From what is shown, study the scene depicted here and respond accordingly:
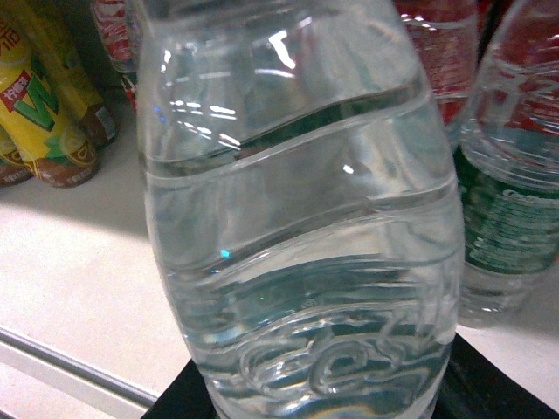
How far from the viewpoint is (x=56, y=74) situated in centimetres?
34.4

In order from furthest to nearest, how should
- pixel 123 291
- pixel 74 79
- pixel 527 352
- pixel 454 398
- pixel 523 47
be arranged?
pixel 74 79 → pixel 123 291 → pixel 527 352 → pixel 523 47 → pixel 454 398

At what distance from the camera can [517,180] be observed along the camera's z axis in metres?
0.139

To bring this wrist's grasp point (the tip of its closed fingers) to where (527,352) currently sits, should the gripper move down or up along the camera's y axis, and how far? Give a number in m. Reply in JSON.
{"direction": "down", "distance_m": 0.059}

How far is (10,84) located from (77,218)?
12.9 centimetres

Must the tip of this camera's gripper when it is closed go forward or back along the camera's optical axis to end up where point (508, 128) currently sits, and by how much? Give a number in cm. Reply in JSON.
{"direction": "forward", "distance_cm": 3.3}

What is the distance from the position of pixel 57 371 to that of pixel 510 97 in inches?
12.16

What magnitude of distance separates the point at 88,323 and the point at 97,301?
18mm

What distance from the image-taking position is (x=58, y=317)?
0.874ft

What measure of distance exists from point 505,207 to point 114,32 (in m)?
0.301

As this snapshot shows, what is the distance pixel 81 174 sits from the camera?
1.234 ft

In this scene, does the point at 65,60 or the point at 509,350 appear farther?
the point at 65,60

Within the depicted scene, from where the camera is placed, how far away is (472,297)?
19.7cm

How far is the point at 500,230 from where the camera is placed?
15.5 centimetres

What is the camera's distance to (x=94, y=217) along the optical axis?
13.45 inches

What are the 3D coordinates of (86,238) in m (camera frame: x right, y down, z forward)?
(-0.184, 0.021, 0.323)

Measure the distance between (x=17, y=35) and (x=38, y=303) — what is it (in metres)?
0.226

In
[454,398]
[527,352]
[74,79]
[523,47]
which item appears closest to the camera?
[454,398]

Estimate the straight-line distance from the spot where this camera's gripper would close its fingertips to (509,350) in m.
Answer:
0.177

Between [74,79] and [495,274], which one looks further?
[74,79]

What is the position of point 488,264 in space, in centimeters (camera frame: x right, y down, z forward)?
(10.3, 2.4, 17.2)

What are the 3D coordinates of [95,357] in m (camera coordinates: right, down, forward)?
(-0.131, 0.098, 0.239)

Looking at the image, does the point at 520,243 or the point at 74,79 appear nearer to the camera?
the point at 520,243

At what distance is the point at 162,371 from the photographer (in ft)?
0.743

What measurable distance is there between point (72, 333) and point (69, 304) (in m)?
0.029

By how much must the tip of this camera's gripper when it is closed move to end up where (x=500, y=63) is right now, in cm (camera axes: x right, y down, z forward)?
(7.1, -8.0, 2.6)

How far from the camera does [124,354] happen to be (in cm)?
23.8
